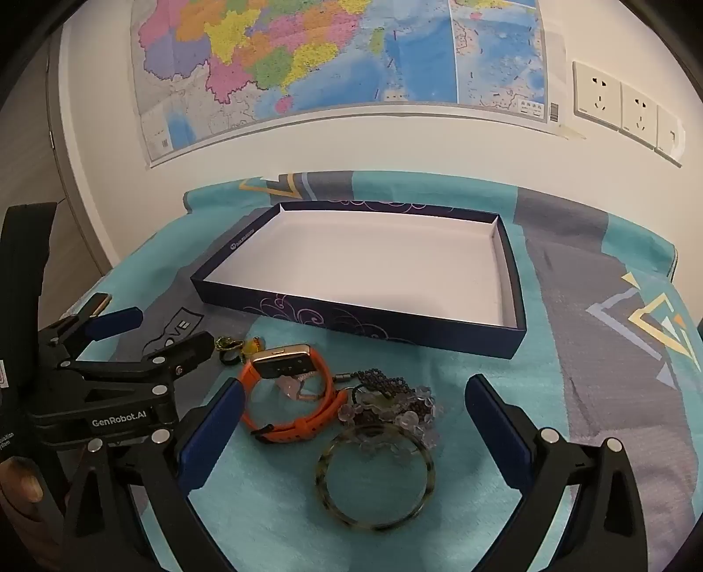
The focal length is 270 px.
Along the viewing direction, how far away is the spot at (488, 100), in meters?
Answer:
0.255 meters
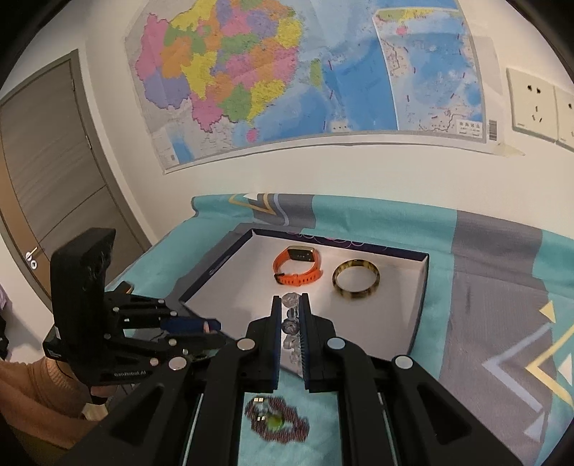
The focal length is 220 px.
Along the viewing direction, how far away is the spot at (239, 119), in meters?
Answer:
0.386 meters
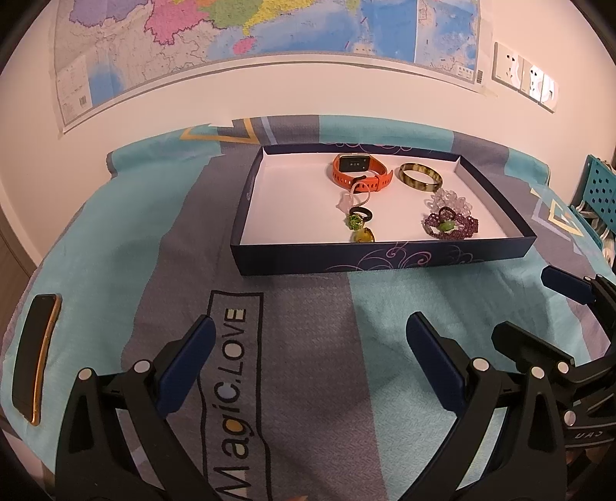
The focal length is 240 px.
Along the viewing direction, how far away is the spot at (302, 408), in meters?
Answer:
0.110 meters
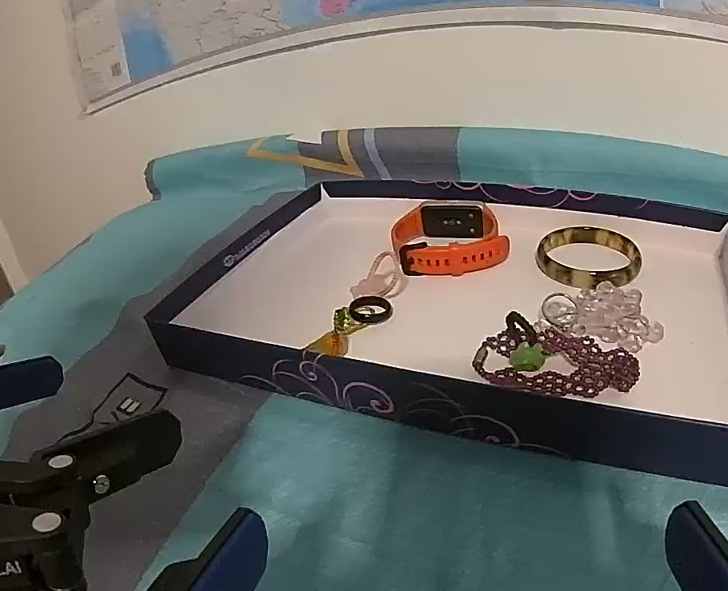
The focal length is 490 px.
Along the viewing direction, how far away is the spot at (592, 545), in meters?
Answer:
0.128 meters
